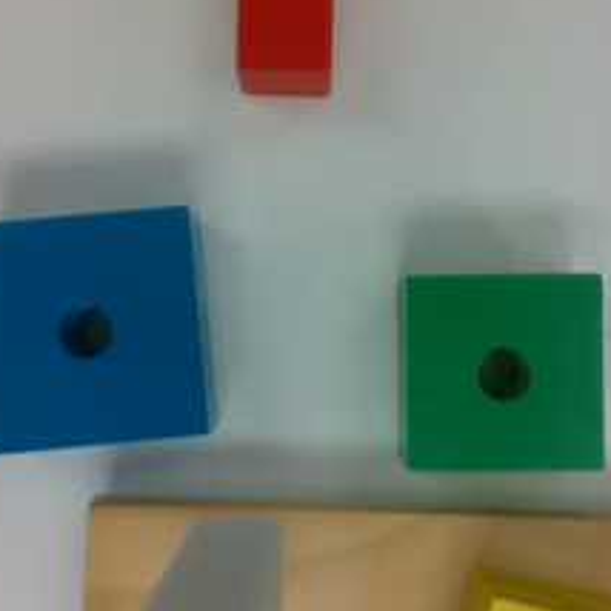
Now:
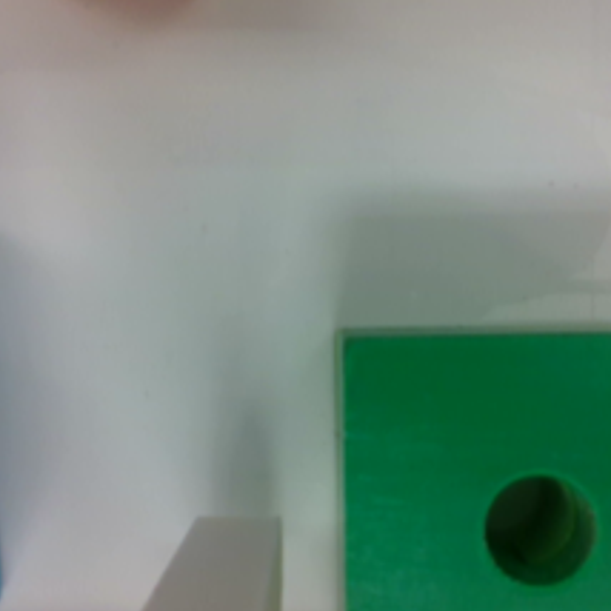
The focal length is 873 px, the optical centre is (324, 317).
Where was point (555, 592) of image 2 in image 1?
[513, 404]
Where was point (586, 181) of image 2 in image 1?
[535, 200]
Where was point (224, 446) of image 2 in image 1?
[338, 344]
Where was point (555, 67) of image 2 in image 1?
[518, 138]
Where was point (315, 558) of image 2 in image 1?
[387, 405]
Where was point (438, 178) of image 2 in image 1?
[454, 198]
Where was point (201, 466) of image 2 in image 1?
[325, 355]
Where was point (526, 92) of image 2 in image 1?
[502, 152]
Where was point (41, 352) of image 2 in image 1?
[240, 292]
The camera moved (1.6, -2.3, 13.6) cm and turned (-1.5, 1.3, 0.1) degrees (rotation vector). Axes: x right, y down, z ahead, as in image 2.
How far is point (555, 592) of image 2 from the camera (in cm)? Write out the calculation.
In image 1: (513, 404)
Lens distortion: small
Corrected for the turn = (513, 404) rotated by (1.5, -1.3, -0.1) degrees = (492, 380)
Parallax in y = 380 − 592 = -212 px
Pixels from centre = 380 − 317 = 63 px
Depth = (focal length × move down − pixels from centre × move ahead) / parallax = (873 × (-2.3) − 63 × 13.6) / (-212) = (-2007.9 − 856.8) / (-212) = -2864.7 / (-212) = 13.5 cm
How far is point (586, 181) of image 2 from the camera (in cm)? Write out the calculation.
In image 1: (535, 200)
Lens distortion: small
Corrected for the turn = (535, 200) rotated by (1.5, -1.3, -0.1) degrees = (515, 177)
Parallax in x = 515 − 586 = -71 px
Pixels from centre = 515 − 324 = 191 px
Depth = (focal length × move right − pixels from centre × move ahead) / parallax = (873 × 1.6 − 191 × 13.6) / (-71) = (1396.8 − 2597.6) / (-71) = -1200.8 / (-71) = 16.9 cm
